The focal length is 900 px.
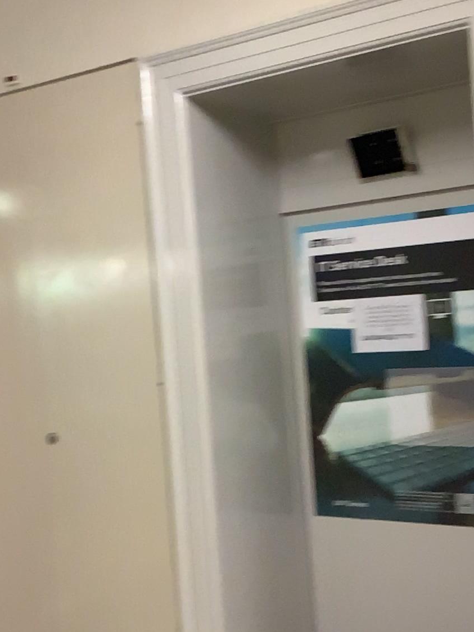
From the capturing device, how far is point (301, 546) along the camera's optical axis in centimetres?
352

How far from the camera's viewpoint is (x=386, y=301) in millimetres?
3467

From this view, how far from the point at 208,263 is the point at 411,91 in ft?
3.22

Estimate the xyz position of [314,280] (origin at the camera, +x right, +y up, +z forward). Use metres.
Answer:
(0.31, 0.14, 3.60)

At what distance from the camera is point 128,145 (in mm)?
3322

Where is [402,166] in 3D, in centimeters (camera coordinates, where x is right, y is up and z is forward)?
(63, 57, 339)

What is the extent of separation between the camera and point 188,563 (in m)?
3.21

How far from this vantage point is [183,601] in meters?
3.25

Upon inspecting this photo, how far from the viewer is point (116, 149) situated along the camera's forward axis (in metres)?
3.36

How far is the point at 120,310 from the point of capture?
338 cm

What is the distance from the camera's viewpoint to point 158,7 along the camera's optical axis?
3225 millimetres

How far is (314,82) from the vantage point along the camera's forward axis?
3150 mm

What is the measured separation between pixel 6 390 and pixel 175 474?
0.92 m

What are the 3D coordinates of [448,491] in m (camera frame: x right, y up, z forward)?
(0.80, -0.66, 3.36)

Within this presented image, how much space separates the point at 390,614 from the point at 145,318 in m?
1.50
